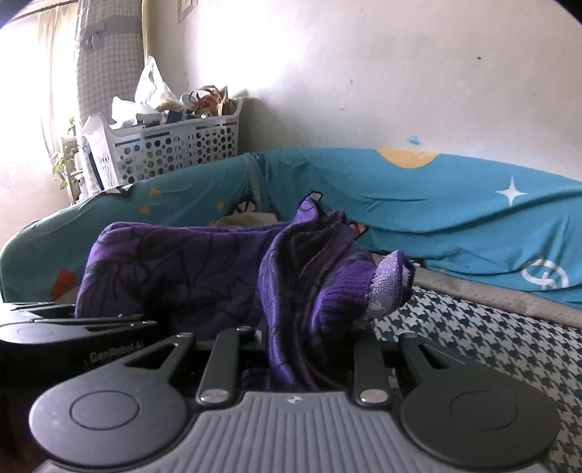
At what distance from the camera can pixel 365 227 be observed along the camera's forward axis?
16.23 inches

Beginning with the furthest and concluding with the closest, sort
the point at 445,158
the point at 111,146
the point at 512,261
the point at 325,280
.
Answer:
the point at 111,146, the point at 445,158, the point at 512,261, the point at 325,280

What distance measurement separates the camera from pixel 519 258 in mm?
248

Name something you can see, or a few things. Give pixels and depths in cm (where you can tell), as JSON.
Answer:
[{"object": "white laundry basket", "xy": [175, 146], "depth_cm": 51.4}, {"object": "ribbed cuff", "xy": [389, 287]}, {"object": "houndstooth mat", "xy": [491, 338], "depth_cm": 21.3}]

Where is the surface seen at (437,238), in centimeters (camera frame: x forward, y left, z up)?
(33.2, -19.3, 1.5)

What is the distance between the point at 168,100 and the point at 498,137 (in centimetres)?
68.7

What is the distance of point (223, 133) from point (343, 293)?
2.068 feet

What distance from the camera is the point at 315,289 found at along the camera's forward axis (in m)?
0.098

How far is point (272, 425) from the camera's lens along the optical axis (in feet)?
0.152

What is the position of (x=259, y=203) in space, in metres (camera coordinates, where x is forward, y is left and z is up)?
(0.539, 0.071, 0.093)

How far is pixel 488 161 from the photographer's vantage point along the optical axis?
284 mm

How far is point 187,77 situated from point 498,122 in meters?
0.955

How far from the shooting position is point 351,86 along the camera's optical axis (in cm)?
44.5

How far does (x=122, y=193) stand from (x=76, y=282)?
161mm

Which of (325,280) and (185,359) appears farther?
(325,280)

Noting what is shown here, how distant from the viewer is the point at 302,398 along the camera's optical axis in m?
0.055

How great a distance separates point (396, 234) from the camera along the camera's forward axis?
14.82 inches

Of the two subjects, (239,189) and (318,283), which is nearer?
(318,283)
